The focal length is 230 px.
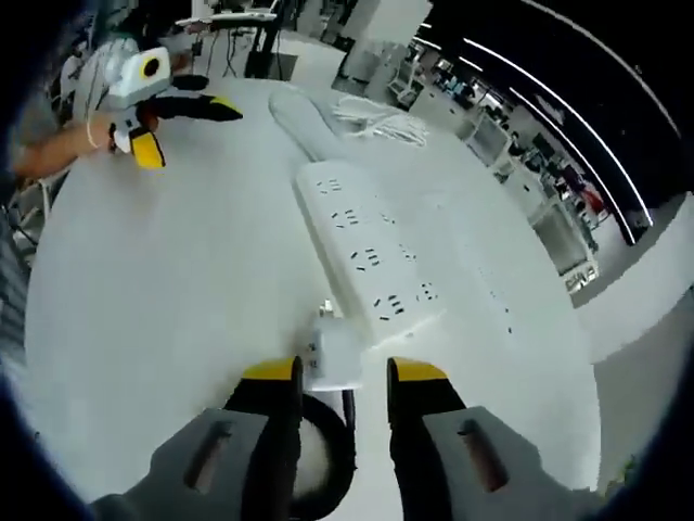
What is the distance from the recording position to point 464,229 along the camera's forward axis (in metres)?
0.366

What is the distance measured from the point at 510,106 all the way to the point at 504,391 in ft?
16.858

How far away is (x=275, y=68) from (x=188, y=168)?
6.295ft

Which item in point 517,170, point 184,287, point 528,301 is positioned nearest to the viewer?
point 184,287

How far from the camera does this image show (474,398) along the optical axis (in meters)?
0.191

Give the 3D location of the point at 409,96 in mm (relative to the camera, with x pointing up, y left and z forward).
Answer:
(2342, -912, 2581)

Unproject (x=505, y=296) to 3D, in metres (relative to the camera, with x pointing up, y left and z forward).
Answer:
(-0.063, -0.273, 0.318)

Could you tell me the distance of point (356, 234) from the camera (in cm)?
20.8

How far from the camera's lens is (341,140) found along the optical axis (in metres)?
0.357

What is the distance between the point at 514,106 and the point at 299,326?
521.0 cm

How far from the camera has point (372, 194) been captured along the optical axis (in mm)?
251

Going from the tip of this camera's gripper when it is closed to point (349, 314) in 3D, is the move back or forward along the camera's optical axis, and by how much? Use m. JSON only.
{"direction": "forward", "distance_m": 0.066}

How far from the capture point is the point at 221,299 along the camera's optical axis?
6.29 inches

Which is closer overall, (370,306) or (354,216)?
(370,306)

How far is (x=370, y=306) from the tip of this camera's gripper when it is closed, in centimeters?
5.6

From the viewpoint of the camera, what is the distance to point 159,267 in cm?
14.7

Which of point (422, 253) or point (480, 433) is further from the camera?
point (422, 253)

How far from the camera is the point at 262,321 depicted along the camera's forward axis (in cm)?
16.5

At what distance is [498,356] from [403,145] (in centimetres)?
44.8

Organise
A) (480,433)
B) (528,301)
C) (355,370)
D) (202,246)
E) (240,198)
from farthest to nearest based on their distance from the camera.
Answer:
(528,301), (240,198), (202,246), (355,370), (480,433)

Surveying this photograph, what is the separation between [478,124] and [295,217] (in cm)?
248.3

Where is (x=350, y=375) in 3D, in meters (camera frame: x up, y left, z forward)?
(-0.070, -0.003, 0.127)

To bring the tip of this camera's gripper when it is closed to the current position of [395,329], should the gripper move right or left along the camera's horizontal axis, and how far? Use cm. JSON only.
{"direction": "right", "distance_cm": 2.8}

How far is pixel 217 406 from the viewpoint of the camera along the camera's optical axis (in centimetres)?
11.6

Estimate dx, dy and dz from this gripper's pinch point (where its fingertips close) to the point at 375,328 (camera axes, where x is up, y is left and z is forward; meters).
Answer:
(0.002, -0.012, 0.044)

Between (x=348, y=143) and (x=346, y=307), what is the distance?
292 millimetres

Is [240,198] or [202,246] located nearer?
[202,246]
